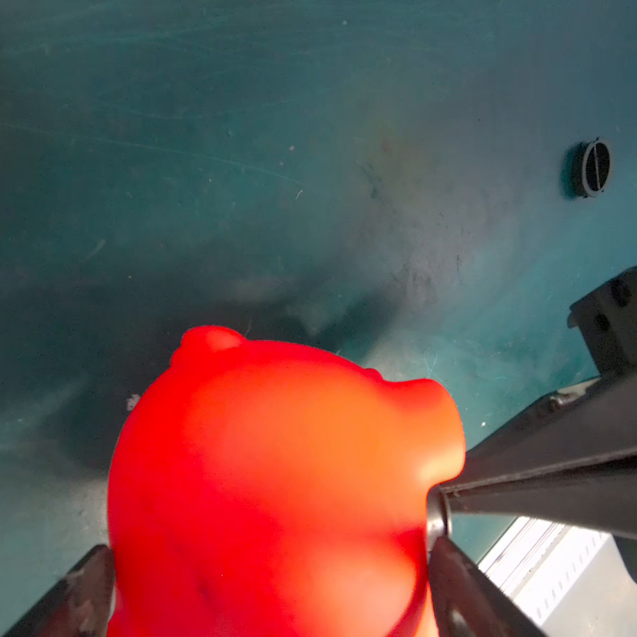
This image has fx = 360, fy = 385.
Please tell me the depth of the red piggy bank at (280,461) as seen from the camera.
a. 4 inches
b. 9 inches
c. 5 inches
d. 2 inches
a
